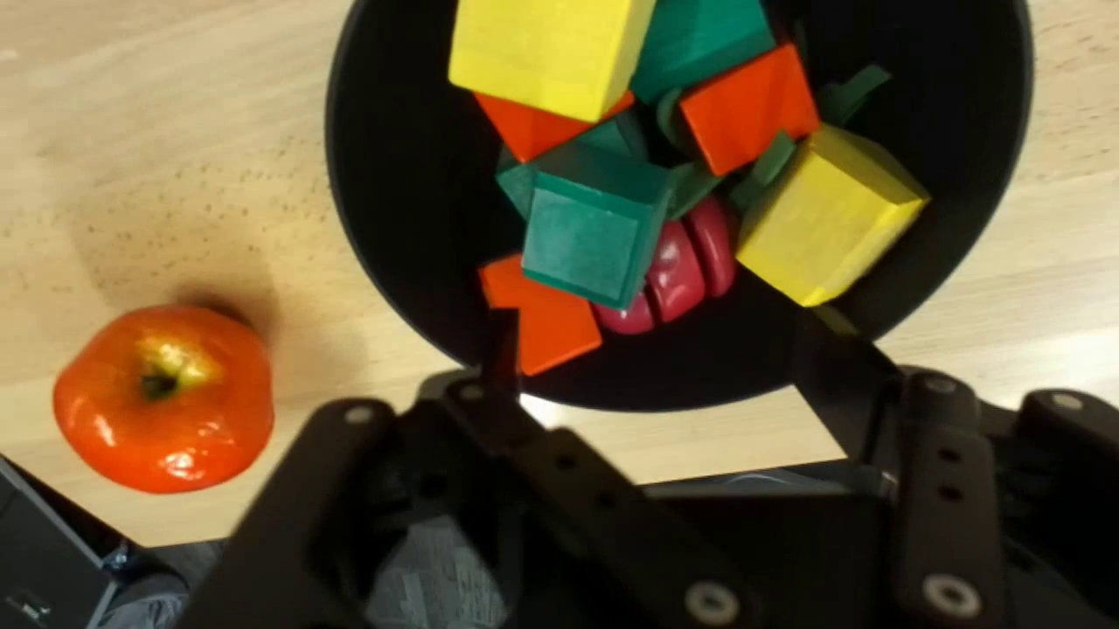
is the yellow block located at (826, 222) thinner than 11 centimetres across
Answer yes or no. Yes.
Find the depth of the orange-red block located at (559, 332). 19.7 centimetres.
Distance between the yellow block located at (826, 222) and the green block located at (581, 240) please 6.5 centimetres.
